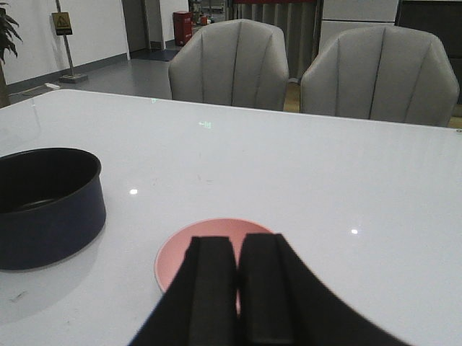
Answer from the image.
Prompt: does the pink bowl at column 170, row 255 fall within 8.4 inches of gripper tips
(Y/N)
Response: N

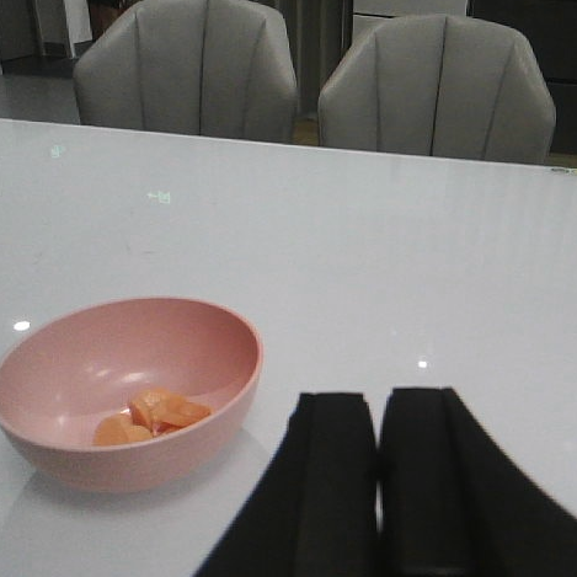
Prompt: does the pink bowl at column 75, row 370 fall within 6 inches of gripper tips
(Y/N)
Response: N

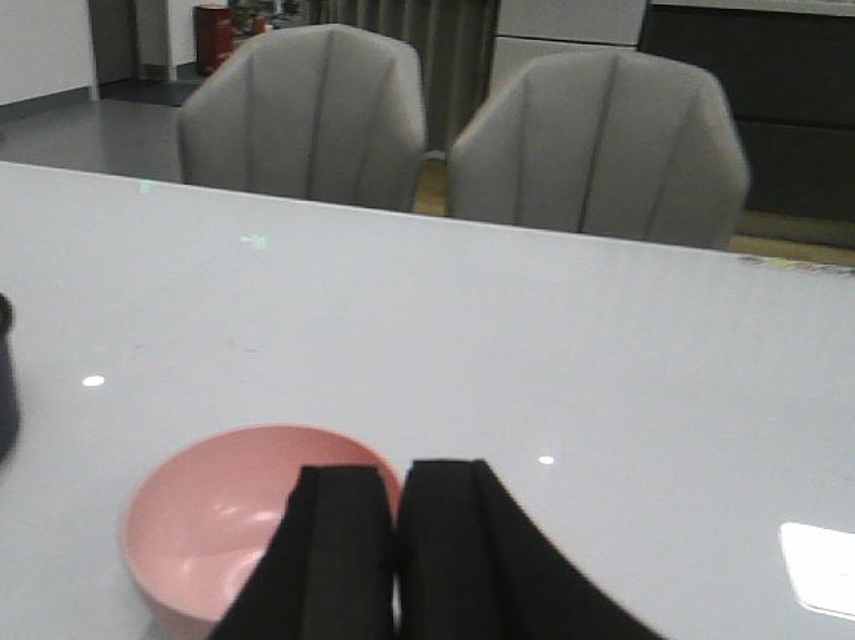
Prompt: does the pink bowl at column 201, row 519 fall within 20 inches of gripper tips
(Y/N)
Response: Y

